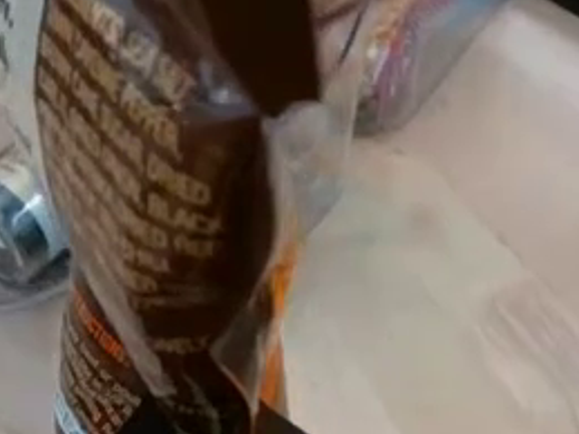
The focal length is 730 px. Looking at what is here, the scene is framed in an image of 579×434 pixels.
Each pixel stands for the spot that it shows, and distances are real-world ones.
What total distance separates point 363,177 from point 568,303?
124 millimetres

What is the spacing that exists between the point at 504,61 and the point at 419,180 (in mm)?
133

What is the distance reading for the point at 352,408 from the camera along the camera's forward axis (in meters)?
0.297

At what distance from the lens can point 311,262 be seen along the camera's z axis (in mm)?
365

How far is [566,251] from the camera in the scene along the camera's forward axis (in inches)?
14.39

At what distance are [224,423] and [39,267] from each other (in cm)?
28.0

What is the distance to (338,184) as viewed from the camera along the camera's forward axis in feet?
1.303

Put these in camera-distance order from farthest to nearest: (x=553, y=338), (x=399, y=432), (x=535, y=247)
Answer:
(x=535, y=247)
(x=553, y=338)
(x=399, y=432)

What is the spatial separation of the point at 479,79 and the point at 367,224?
0.153 metres

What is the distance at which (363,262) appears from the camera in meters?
0.364

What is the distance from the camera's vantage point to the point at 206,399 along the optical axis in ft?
0.250

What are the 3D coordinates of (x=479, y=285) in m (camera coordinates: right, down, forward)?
(0.083, 0.032, 0.350)

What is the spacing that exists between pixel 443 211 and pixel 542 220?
0.146 feet

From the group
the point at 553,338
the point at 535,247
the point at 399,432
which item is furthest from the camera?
the point at 535,247

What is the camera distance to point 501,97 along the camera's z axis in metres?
0.470

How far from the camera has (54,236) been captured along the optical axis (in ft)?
1.123

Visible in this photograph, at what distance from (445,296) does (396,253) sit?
34 mm

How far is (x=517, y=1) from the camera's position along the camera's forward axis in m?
0.564

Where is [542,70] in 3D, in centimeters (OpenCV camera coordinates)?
(14.7, -8.6, 48.9)

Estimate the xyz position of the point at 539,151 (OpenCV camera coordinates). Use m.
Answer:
(0.129, -0.033, 0.428)

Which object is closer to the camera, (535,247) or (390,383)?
(390,383)

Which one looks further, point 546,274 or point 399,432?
point 546,274
